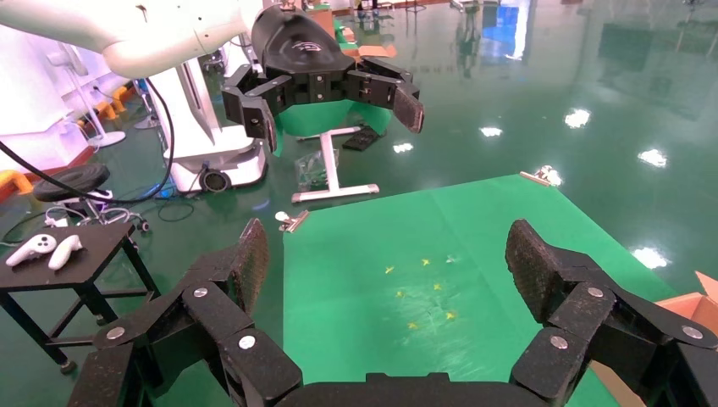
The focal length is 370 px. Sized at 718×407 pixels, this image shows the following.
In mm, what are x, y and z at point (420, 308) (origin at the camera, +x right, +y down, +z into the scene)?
(92, 156, 574)

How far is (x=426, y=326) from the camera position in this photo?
0.546 m

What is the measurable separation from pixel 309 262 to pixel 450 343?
0.951ft

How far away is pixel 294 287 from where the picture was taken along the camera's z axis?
0.635 meters

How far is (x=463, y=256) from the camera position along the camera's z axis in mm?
663

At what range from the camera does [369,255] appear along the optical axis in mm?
685

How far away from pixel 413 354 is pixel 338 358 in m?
0.105

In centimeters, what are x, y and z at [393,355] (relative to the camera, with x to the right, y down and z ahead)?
(4.4, 20.5, 51.1)

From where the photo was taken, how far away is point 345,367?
1.643 feet

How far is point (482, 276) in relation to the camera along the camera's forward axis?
0.618m

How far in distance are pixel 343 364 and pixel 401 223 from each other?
0.328 meters

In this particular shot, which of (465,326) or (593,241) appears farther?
(593,241)

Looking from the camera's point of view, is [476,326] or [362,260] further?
[362,260]

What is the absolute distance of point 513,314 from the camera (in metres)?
0.551

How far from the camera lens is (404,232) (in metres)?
0.731

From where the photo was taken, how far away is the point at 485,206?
78.4 cm

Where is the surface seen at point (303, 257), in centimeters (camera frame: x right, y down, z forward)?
(-10.9, 9.3, 69.6)

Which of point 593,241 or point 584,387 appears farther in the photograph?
point 593,241

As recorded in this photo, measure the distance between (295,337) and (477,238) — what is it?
1.242 ft

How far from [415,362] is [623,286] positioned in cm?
36.0

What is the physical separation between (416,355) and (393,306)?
9.3 cm
